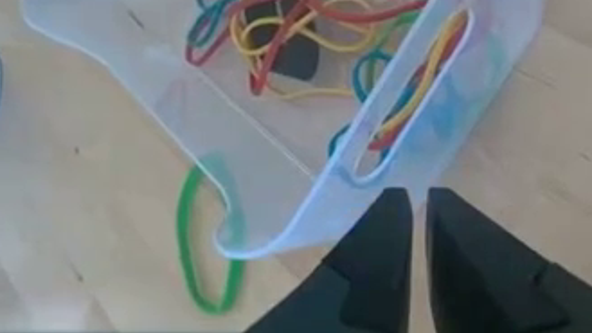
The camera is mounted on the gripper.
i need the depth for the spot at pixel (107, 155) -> I'd say 35.3 centimetres.
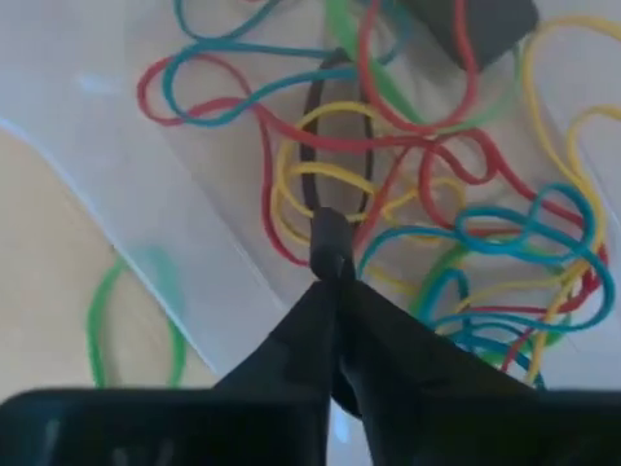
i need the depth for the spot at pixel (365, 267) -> I'd say 15.4 centimetres.
